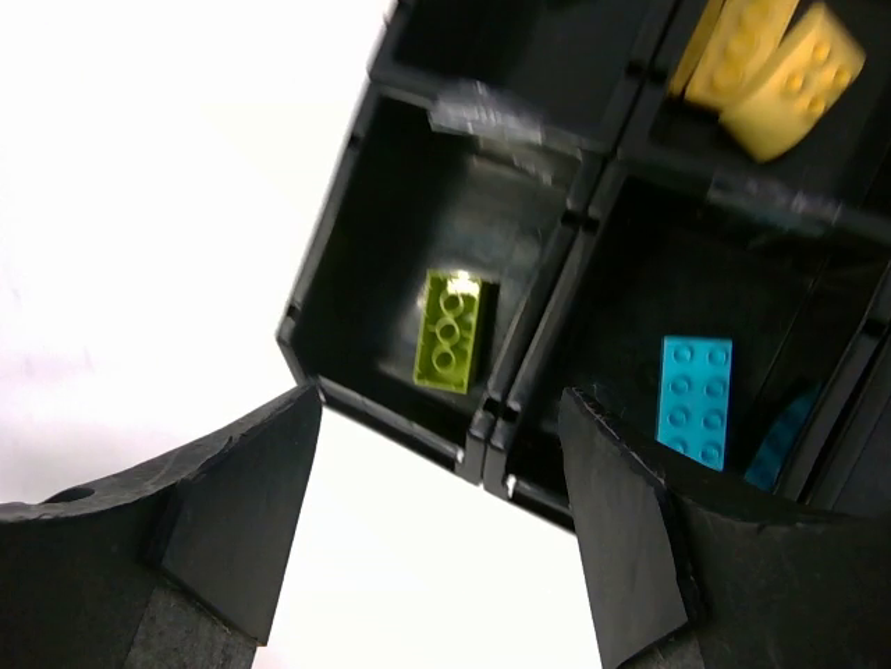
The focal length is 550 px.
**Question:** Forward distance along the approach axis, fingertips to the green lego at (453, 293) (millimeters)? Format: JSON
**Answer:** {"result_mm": 130}

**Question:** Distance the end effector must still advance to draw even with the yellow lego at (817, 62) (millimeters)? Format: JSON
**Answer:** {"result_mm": 174}

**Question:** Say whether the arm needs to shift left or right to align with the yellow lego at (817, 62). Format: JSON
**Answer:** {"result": "right"}

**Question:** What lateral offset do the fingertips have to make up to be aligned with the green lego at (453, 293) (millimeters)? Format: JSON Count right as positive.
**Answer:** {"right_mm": 2}

